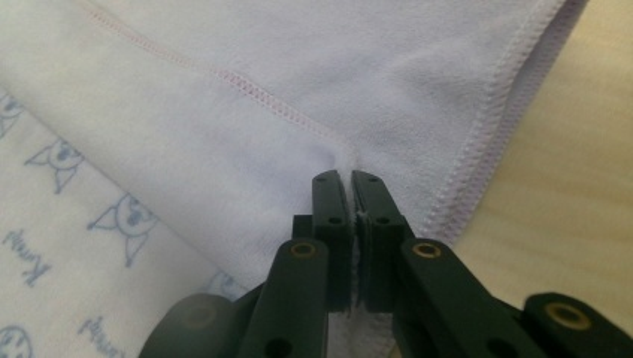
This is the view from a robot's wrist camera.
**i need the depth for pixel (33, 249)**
11.8 cm

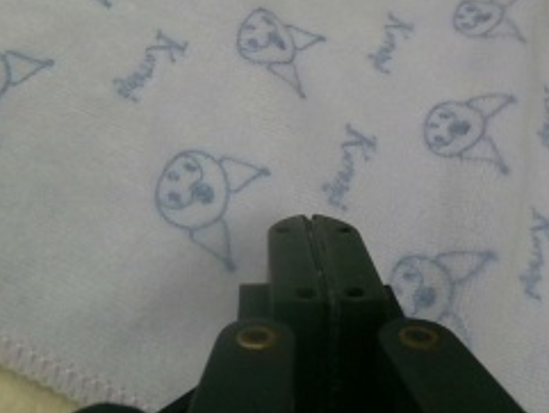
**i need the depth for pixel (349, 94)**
18.8 cm

